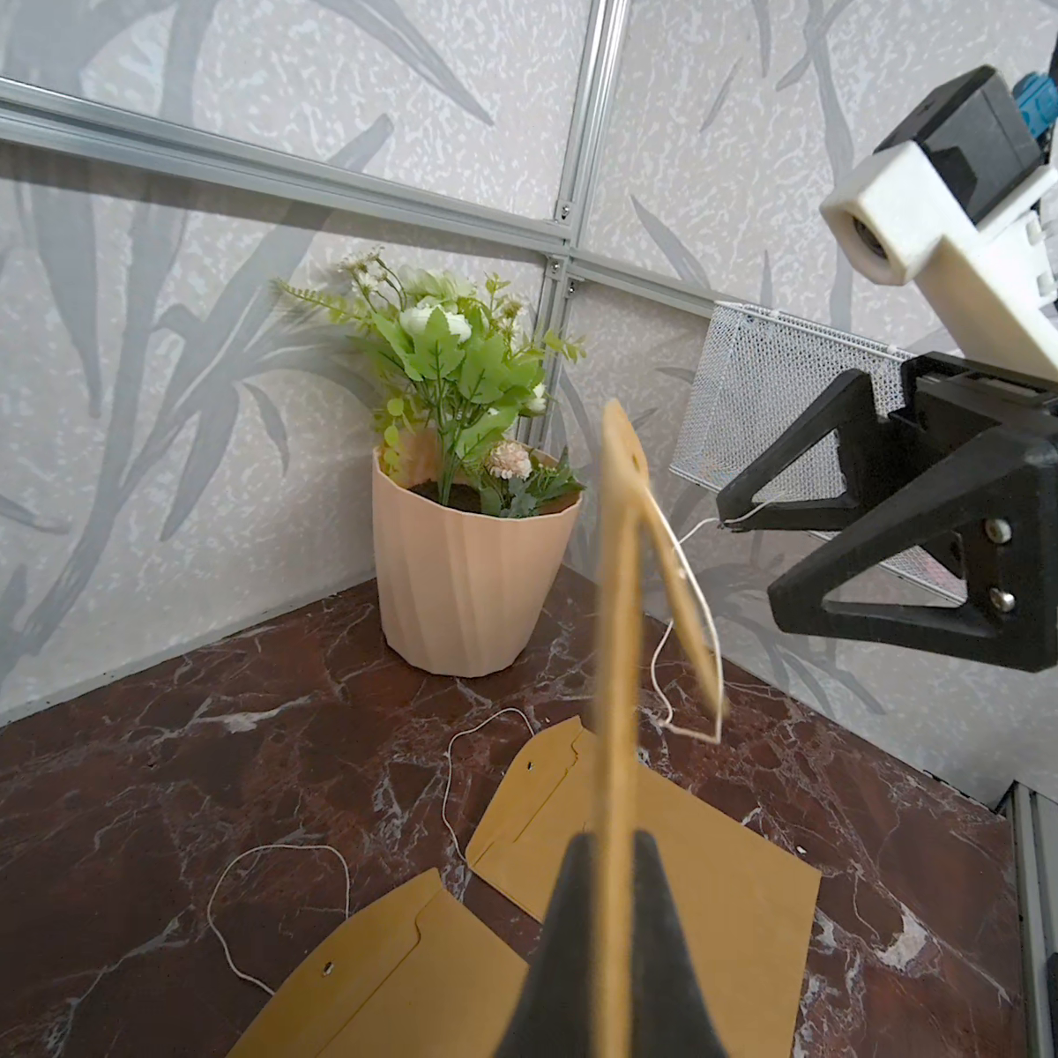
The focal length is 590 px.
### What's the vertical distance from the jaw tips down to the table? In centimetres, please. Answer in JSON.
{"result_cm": 32.2}

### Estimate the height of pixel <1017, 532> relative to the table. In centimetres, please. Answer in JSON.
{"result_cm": 36.4}

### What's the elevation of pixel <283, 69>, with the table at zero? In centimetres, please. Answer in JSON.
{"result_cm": 44.7}

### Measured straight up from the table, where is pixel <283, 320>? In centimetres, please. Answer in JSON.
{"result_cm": 26.5}

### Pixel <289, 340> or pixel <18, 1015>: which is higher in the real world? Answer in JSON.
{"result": "pixel <289, 340>"}

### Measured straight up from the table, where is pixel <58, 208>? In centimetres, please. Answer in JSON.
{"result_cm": 33.0}

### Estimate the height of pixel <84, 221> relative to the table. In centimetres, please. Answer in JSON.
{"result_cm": 32.4}

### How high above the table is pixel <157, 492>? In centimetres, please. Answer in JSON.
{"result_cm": 12.9}

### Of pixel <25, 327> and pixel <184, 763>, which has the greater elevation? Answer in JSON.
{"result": "pixel <25, 327>"}

